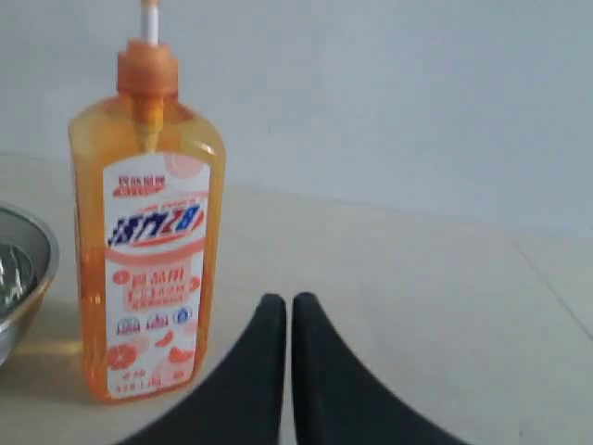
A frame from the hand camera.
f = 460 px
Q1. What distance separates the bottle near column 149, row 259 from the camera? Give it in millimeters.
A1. Approx. 295 mm

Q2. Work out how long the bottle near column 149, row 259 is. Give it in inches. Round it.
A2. Approx. 10 in

